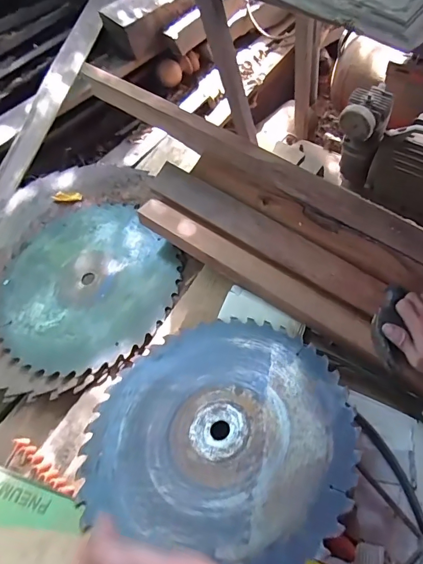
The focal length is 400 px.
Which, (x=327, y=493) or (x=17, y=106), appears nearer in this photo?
(x=327, y=493)

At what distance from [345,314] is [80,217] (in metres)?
0.564

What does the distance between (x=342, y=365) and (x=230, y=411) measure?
0.192 meters

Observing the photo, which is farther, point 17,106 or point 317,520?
point 17,106

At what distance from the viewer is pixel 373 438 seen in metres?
0.573

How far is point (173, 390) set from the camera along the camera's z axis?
0.575 meters

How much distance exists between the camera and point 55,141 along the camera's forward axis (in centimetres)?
137.8

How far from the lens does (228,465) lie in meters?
0.498

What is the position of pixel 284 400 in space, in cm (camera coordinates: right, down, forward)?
(10.1, 15.3, 53.6)

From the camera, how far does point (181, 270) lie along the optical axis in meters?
0.746

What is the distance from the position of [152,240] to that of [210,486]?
44.2 centimetres

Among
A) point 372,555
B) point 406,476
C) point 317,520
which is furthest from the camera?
point 406,476

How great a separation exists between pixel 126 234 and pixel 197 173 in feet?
0.608

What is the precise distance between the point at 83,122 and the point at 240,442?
1.232m

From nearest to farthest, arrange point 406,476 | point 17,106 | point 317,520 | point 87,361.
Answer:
point 317,520 → point 406,476 → point 87,361 → point 17,106

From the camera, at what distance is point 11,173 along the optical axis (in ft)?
3.690

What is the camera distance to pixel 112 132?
1.431 m

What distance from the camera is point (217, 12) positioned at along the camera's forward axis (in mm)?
711

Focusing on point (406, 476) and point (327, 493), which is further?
point (406, 476)

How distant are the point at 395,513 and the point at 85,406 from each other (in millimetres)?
485

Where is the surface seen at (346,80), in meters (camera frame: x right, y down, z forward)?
(0.522, -0.775, 1.391)

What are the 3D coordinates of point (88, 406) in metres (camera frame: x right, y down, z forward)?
(-0.189, 0.193, 0.701)

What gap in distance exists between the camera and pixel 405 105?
4.200ft
